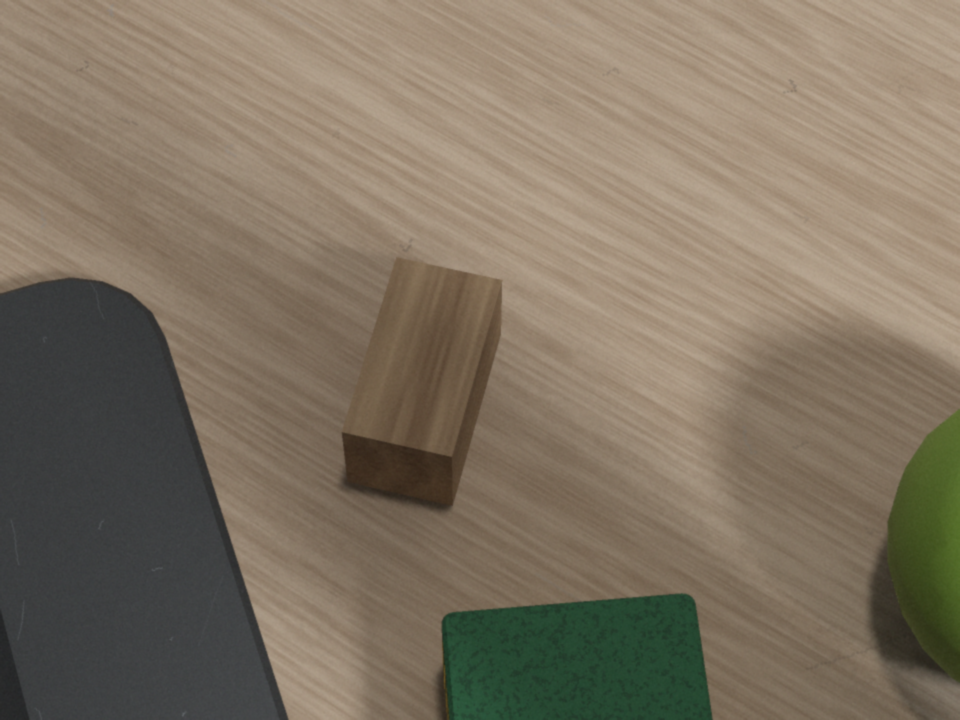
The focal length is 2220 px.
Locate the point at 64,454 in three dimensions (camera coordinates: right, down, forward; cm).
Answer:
(-9.8, 2.2, 52.5)

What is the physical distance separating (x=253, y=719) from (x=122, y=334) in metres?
0.105

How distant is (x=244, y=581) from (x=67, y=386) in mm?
65

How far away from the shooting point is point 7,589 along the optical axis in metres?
0.508

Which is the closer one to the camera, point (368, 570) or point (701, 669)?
point (701, 669)

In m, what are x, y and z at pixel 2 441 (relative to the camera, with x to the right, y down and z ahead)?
(-0.113, 0.019, 0.526)

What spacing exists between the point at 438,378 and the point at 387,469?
0.082 feet

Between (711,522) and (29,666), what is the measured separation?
162 mm

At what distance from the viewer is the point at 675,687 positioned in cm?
47.8

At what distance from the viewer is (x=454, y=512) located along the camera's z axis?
1.735 ft

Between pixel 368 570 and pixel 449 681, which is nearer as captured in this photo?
pixel 449 681

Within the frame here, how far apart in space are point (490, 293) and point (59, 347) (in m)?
0.106

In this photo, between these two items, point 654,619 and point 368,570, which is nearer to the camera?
point 654,619

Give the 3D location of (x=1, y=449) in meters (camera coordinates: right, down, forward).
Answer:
(-0.113, 0.021, 0.525)

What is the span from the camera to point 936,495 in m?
0.471

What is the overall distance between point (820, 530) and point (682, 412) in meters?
0.044

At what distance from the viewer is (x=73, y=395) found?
532mm

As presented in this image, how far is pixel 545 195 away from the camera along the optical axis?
572 mm

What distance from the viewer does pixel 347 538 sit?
20.68 inches

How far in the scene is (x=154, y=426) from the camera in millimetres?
528

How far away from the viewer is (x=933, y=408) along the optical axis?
1.780 ft
